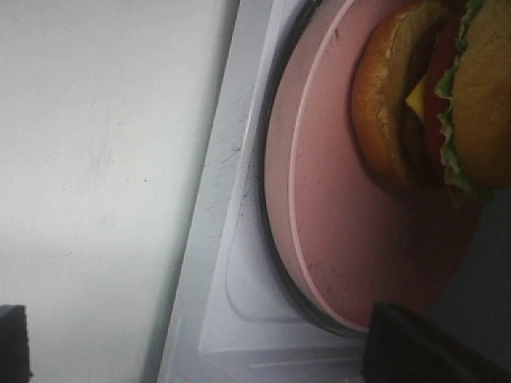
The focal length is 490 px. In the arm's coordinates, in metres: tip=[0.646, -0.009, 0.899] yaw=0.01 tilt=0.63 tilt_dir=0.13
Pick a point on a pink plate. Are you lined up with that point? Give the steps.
Pink plate: pixel (360, 242)
Spot straight below the gripper: (8, 204)
Error right in the image ≈ 0.193 m
Error up in the image ≈ -0.040 m
Image right, in the arm's axes = (cos(yaw), sin(yaw)) = (cos(0.01), sin(0.01)) = (1.000, 0.010)
Image up, in the arm's axes = (-sin(yaw), cos(yaw)) = (-0.010, 1.000)
Move = error right · image right + error up · image up = 0.193 · (1.000, 0.010) + (-0.040) · (-0.010, 1.000) = (0.193, -0.038) m
New position = tip + move = (0.646, -0.009) + (0.193, -0.038) = (0.839, -0.047) m
Distance to move = √(0.193² + (-0.038)²) = 0.197 m
Lined up (within 0.02 m)? 0.197 ≥ 0.02, so no
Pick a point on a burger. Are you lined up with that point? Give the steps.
Burger: pixel (431, 89)
Spot straight below the gripper: (8, 204)
Error right in the image ≈ 0.176 m
Error up in the image ≈ 0.055 m
Image right, in the arm's axes = (cos(yaw), sin(yaw)) = (cos(0.01), sin(0.01)) = (1.000, 0.010)
Image up, in the arm's axes = (-sin(yaw), cos(yaw)) = (-0.010, 1.000)
Move = error right · image right + error up · image up = 0.176 · (1.000, 0.010) + 0.055 · (-0.010, 1.000) = (0.175, 0.057) m
New position = tip + move = (0.646, -0.009) + (0.175, 0.057) = (0.821, 0.048) m
Distance to move = √(0.175² + 0.057²) = 0.184 m
Lined up (within 0.02 m)? 0.184 ≥ 0.02, so no
